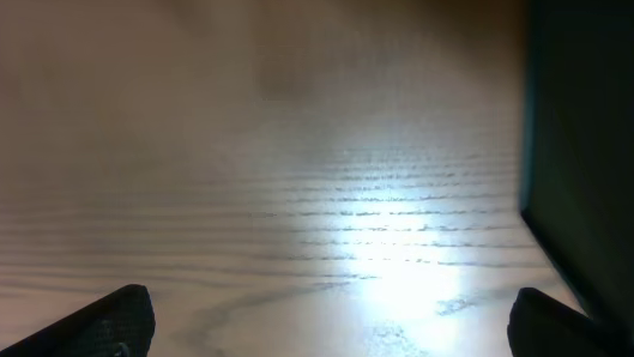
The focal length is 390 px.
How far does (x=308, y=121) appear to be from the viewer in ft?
0.548

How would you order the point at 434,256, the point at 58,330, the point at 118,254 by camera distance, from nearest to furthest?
the point at 58,330
the point at 434,256
the point at 118,254

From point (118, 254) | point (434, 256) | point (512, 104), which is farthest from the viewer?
point (118, 254)

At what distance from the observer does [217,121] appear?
0.172 meters

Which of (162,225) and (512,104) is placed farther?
(162,225)

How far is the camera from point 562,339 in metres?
0.074

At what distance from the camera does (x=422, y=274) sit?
0.621 feet

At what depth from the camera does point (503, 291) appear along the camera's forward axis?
0.187m

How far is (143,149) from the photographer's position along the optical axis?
0.182m

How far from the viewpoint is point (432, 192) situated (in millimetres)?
172

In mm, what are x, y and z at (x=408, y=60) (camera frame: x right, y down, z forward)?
(36, -47, 152)

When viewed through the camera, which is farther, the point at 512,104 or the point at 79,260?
the point at 79,260

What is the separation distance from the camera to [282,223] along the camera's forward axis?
188 millimetres

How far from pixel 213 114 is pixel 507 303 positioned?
6.56 inches

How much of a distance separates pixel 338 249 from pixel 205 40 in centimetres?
11.1

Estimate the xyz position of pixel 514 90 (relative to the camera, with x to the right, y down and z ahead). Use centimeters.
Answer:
(7.9, -3.5, 15.2)

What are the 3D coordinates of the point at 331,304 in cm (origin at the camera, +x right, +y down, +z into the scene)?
(0.7, 6.5, 20.3)

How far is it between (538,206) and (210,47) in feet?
0.496

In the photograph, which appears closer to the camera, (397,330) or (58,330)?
(58,330)

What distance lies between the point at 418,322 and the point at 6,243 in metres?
0.225

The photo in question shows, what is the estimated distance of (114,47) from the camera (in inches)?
6.51

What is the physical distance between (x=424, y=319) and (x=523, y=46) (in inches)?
5.37

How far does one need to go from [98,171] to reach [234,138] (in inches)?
2.82
